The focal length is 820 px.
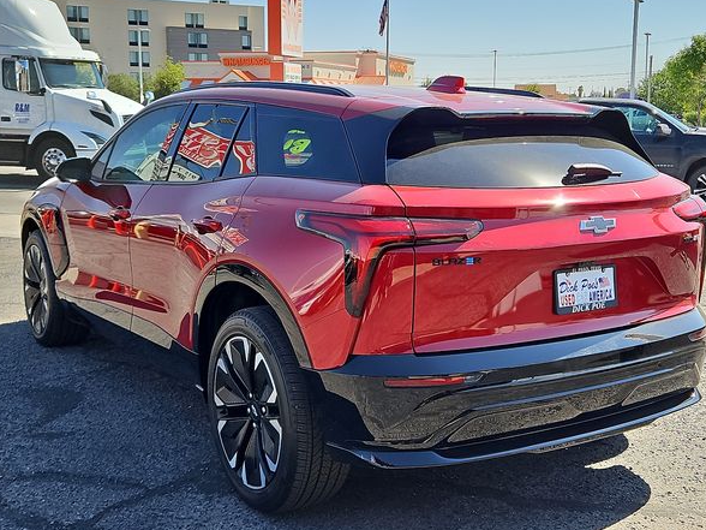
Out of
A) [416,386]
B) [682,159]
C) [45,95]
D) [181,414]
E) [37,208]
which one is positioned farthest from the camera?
[45,95]

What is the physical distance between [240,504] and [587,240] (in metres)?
1.76

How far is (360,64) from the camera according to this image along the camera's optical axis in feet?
258

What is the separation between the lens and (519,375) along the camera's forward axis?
2.85 metres

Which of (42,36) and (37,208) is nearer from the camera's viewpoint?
(37,208)

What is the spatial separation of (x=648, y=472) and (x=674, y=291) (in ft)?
3.03

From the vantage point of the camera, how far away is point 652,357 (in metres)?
3.17

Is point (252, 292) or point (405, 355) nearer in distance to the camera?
point (405, 355)

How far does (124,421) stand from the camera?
434 centimetres

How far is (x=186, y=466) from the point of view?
3780mm

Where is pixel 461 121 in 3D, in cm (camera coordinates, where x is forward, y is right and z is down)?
(319, 42, -56)

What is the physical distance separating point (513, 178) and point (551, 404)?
84 cm

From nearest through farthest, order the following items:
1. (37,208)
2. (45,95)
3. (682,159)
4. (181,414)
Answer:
(181,414) → (37,208) → (682,159) → (45,95)

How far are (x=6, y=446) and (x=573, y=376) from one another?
2.74m

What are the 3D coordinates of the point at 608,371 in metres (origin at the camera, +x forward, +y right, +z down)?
(3.05, 0.95, 0.40)

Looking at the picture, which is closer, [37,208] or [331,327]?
[331,327]

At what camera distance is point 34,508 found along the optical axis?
3.38 meters

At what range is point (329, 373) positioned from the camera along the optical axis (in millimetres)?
2883

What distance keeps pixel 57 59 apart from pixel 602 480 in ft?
54.2

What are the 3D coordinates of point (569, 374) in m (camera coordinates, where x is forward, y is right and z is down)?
(2.95, 0.78, 0.39)

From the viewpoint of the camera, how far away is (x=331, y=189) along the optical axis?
3027 millimetres

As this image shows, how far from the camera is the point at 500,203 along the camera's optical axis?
9.47 feet

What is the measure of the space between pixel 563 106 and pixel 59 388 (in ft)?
10.7
